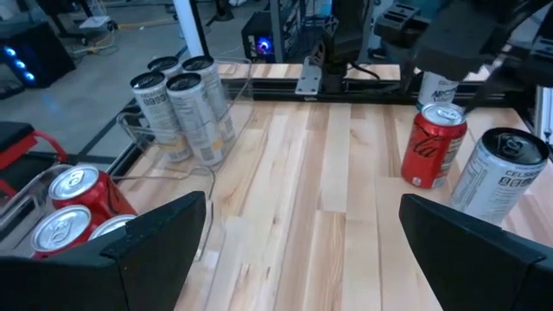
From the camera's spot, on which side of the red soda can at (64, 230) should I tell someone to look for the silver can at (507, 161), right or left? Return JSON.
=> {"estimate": "right"}
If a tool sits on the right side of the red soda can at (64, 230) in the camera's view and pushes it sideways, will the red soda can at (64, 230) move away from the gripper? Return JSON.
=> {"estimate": "yes"}
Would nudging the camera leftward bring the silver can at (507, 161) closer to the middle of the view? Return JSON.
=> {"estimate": "no"}
